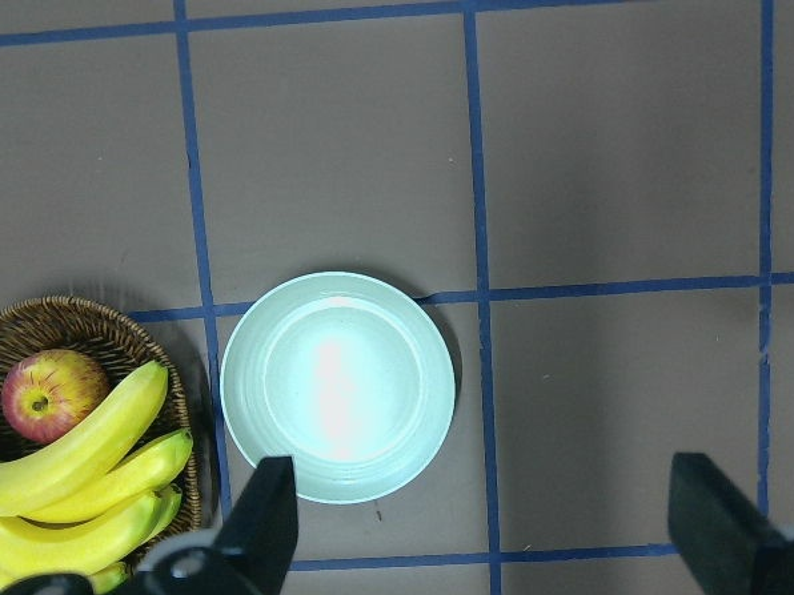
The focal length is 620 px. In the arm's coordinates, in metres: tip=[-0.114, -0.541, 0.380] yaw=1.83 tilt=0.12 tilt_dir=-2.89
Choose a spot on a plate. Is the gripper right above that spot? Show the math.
Plate: pixel (339, 382)
Where the gripper would land: (461, 322)
Error right in the picture: about -0.106 m
Error up in the picture: about -0.050 m
Picture right, in the arm's axes = (cos(yaw), sin(yaw)) = (cos(1.83), sin(1.83)) = (-0.256, 0.967)
Picture up, in the arm's axes = (-sin(yaw), cos(yaw)) = (-0.967, -0.256)
Move = error right * picture right + error up * picture up = -0.106 * (-0.256, 0.967) + (-0.050) * (-0.967, -0.256) = (0.075, -0.090) m
Goal = tip + move = (-0.114, -0.541) + (0.075, -0.090) = (-0.039, -0.631) m
Distance to move = sqrt(0.075^2 + (-0.090)^2) = 0.117 m
Lined up (within 0.02 m)? 0.117 >= 0.02, so no
